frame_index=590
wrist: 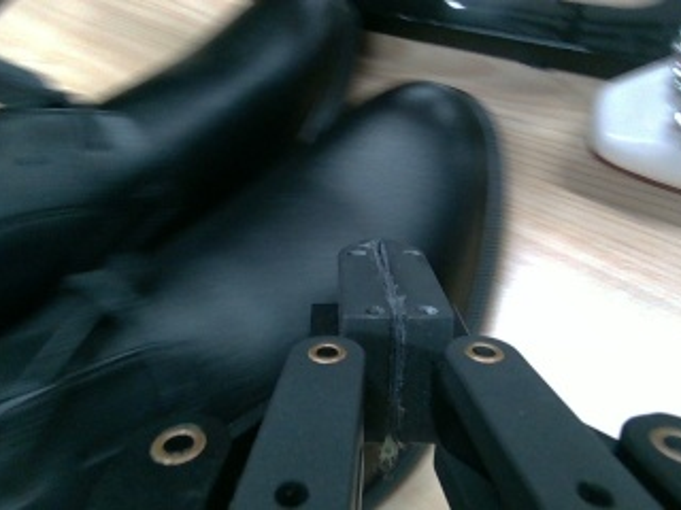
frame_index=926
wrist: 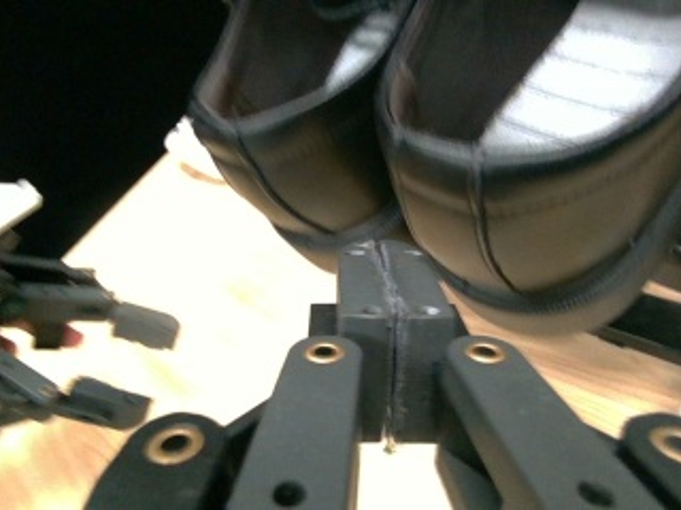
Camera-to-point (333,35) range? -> Roughly 20.8 centimeters.
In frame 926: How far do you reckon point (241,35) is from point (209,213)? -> Roughly 27.9 centimeters.
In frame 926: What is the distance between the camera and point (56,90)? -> Roughly 90.0 centimeters.
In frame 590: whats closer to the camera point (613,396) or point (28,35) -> Point (613,396).
